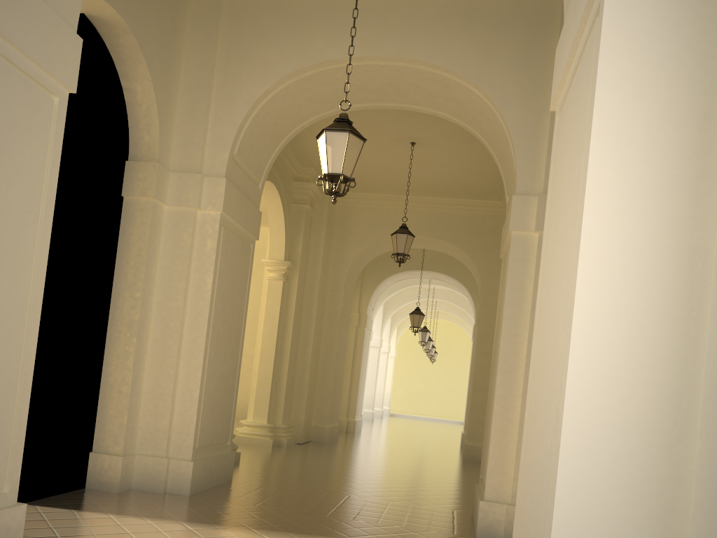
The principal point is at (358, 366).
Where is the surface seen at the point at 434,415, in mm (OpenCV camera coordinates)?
(5129, 3299, 41397)

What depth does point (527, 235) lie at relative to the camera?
7.15m

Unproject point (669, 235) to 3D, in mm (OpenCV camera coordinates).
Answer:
(1340, -569, 2646)

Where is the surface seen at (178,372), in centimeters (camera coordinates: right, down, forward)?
(-226, 7, 770)

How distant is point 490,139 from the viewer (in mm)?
8273

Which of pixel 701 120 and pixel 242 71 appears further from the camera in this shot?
pixel 242 71

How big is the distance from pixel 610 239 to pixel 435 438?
19711 millimetres

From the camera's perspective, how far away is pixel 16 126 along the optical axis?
13.7ft

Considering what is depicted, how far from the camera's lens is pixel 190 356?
7712 mm

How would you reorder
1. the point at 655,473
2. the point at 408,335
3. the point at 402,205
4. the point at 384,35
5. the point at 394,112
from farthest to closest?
the point at 408,335 → the point at 402,205 → the point at 394,112 → the point at 384,35 → the point at 655,473

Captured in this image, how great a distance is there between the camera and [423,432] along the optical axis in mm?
24846

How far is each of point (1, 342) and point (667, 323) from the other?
4141mm

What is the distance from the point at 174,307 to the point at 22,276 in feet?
10.7

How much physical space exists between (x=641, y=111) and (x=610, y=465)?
155 centimetres

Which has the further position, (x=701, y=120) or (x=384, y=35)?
(x=384, y=35)

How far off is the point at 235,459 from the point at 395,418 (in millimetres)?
24031

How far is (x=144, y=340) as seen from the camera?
7.59m

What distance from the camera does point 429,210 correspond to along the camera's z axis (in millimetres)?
15904

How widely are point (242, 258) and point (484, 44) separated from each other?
414cm

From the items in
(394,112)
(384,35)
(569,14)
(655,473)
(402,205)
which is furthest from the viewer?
(402,205)

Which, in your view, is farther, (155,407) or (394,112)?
(394,112)

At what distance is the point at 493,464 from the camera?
23.3 feet

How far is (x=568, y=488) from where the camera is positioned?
2.66 metres
